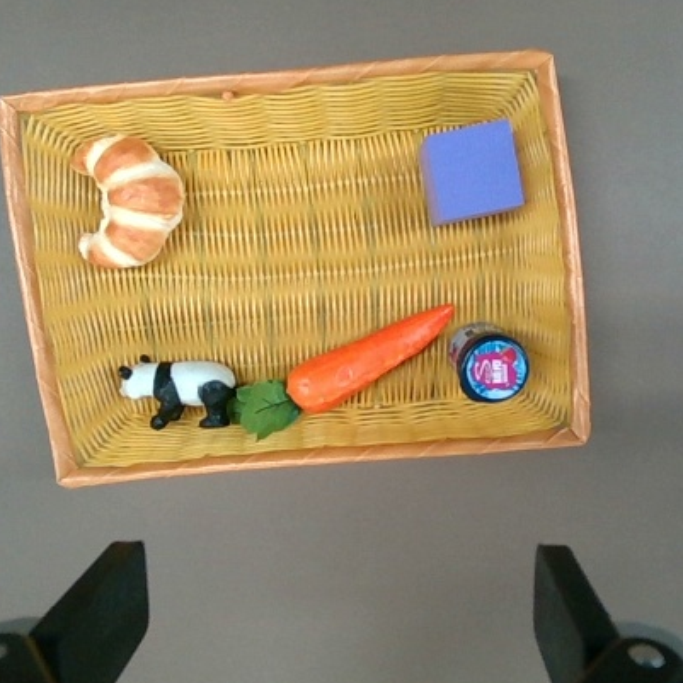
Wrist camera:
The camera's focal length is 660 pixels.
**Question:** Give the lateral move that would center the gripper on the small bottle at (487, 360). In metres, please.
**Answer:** 0.082 to the right

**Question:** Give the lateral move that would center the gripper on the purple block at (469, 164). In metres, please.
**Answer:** 0.070 to the right

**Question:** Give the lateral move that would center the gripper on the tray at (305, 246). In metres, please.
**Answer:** 0.051 to the left

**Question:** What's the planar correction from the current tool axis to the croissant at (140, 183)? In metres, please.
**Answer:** 0.163 to the left; 0.143 up

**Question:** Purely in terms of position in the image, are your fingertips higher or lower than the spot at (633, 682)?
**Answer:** higher

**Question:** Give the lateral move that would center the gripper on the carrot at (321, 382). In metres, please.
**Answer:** 0.036 to the left

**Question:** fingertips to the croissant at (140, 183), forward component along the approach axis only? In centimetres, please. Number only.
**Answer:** 32.1

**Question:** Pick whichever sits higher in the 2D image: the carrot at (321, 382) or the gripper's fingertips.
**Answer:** the carrot at (321, 382)

